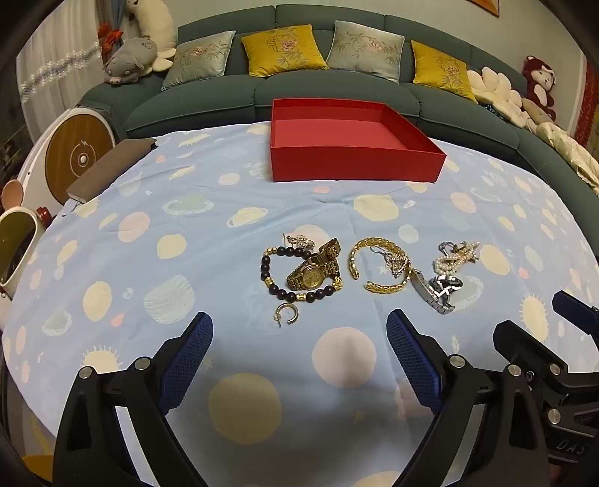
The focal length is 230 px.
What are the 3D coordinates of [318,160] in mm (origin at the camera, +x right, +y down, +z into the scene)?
(20, -110, 262)

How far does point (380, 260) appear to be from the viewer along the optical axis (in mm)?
209

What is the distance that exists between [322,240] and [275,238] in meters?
0.046

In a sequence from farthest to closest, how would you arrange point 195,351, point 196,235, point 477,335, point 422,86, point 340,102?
1. point 422,86
2. point 340,102
3. point 196,235
4. point 477,335
5. point 195,351

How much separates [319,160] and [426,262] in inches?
6.60

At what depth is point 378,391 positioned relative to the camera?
13.6 centimetres

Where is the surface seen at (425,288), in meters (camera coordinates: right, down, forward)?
(0.109, 0.032, 0.181)

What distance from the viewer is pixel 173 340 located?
8.4 centimetres

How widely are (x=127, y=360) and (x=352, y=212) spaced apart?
268 mm

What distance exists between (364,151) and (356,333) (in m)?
0.208

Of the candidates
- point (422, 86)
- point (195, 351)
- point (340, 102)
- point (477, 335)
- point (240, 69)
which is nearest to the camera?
point (195, 351)

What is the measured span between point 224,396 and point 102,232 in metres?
0.275

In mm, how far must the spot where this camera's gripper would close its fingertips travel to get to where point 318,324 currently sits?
48

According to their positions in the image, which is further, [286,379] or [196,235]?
[196,235]

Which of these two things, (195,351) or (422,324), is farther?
(422,324)

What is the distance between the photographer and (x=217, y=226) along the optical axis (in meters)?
0.237

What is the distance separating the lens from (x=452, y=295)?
18.3 cm

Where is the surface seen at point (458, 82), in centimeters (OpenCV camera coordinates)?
(91.9, -99.0, 84.1)

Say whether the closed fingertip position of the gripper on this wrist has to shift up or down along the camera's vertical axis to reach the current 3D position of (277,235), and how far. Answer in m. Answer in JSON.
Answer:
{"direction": "up", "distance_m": 0.051}

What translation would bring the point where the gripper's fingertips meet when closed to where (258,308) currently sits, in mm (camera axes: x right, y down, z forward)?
(-34, 10, 49)

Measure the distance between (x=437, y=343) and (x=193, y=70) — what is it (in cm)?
149.6

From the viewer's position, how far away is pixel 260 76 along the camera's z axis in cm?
93.3

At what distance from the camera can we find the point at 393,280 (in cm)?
19.6

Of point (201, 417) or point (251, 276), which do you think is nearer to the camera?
point (201, 417)

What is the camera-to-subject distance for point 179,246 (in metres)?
0.219

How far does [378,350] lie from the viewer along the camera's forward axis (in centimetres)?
15.7

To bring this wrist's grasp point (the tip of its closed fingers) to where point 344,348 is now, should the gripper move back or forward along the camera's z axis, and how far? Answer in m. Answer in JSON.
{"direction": "forward", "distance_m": 0.029}
